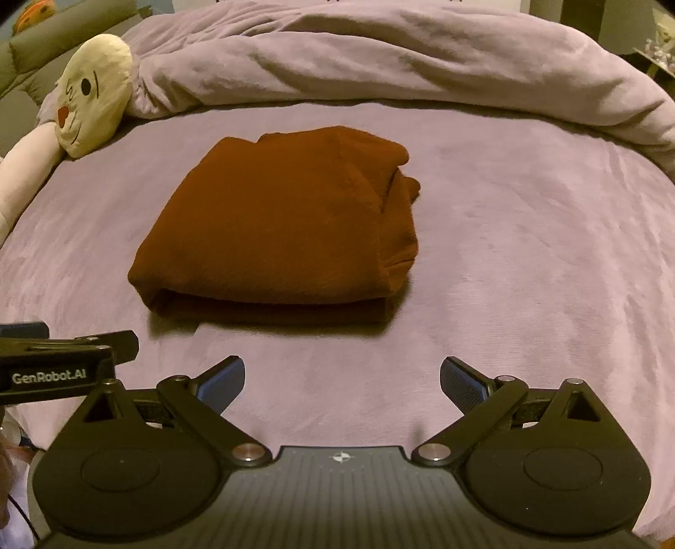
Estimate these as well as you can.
the spot at pixel column 537, row 161 z-depth ... 0.336 meters
estimated depth of the spot at pixel column 177, row 217 ... 0.234 meters
depth of the spot at pixel column 331, row 338 ... 0.224 meters
the spot at pixel column 218, row 77 z-depth ... 0.450 meters
the spot at pixel column 379, row 84 distance from lens ... 0.415 meters
